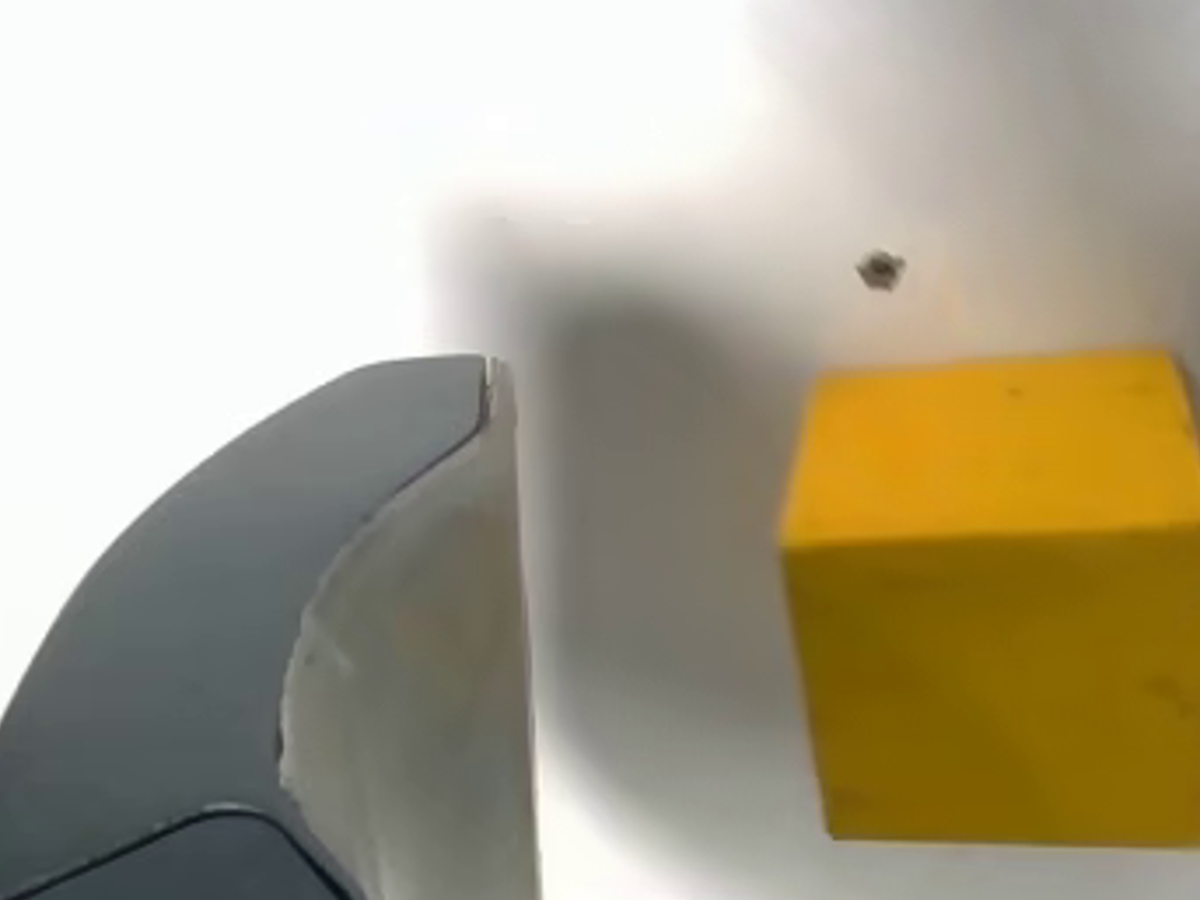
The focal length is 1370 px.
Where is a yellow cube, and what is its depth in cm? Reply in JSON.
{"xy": [1002, 523], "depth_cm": 13.5}
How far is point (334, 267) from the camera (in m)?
0.18
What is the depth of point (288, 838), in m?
0.07
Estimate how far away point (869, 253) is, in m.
0.16
